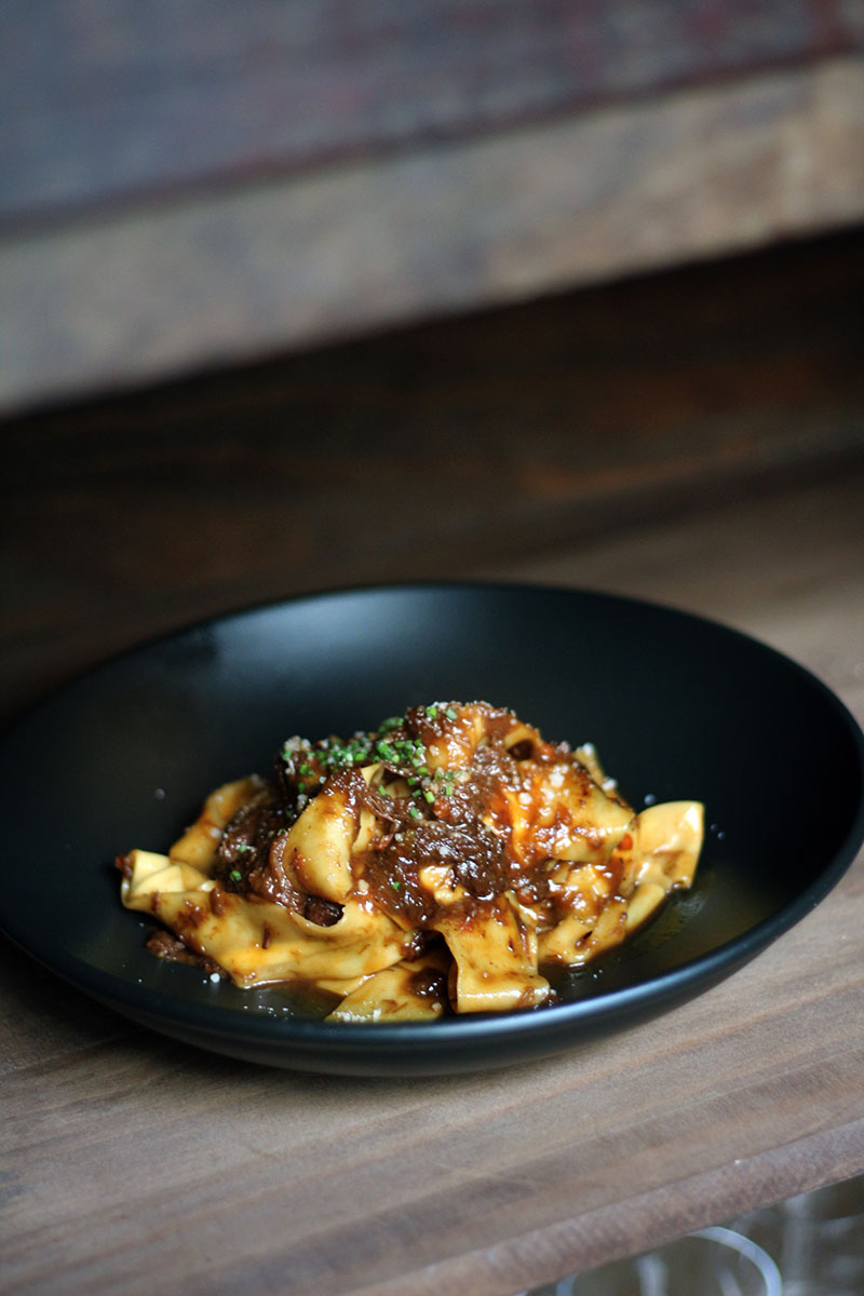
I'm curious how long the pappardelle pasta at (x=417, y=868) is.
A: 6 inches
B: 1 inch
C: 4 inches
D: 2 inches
A
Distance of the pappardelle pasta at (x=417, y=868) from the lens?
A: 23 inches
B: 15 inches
A
